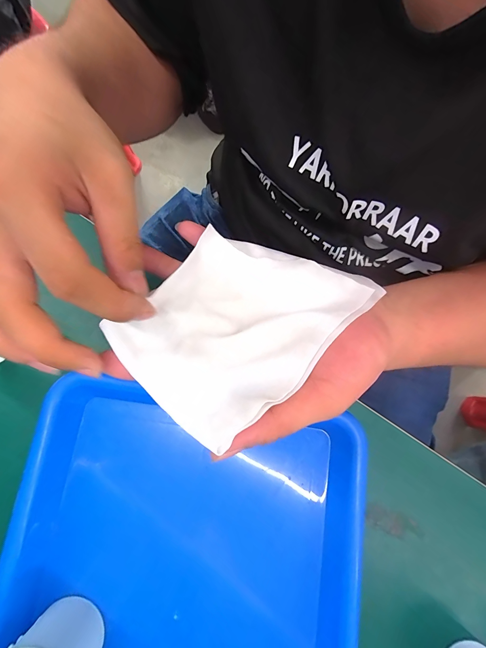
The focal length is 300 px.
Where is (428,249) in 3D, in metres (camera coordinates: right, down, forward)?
(0.140, -0.056, 0.224)

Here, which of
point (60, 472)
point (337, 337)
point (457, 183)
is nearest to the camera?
point (337, 337)

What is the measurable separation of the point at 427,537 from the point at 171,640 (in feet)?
0.703

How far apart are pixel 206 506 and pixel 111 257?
208 millimetres

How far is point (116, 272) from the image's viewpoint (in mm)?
161

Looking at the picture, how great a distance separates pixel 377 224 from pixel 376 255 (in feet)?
0.161

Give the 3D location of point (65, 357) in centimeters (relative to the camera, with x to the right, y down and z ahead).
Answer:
(-9.0, 1.7, 15.1)

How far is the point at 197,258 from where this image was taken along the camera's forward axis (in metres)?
0.193

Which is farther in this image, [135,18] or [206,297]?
[135,18]

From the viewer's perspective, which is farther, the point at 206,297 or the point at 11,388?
the point at 11,388

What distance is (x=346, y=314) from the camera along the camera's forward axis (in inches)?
6.87

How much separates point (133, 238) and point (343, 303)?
0.129 metres

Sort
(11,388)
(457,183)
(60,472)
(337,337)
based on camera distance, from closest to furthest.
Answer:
(337,337)
(457,183)
(60,472)
(11,388)

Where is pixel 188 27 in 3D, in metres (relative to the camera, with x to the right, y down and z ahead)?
(-0.040, -0.214, 0.214)

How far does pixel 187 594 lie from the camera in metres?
0.227

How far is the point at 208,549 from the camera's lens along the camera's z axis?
0.772ft

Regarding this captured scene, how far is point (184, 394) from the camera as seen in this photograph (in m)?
0.170

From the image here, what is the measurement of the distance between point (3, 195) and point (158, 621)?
11.73 inches

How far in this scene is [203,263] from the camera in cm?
19.4

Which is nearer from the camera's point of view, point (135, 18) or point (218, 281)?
point (218, 281)

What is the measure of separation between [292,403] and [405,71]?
0.629ft

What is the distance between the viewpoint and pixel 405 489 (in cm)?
25.6

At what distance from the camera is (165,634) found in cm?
22.2
